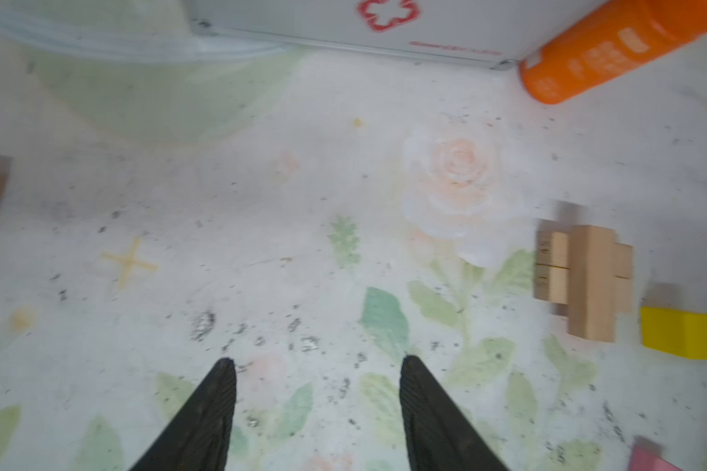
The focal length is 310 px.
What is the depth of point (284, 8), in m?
0.192
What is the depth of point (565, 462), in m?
0.231
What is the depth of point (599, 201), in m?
0.262
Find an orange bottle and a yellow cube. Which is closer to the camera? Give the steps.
Orange bottle: at (601, 41), depth ≈ 20.0 cm
Yellow cube: at (677, 332), depth ≈ 23.3 cm
Compare the depths: 20.0 < 23.3
Closer to the camera: orange bottle
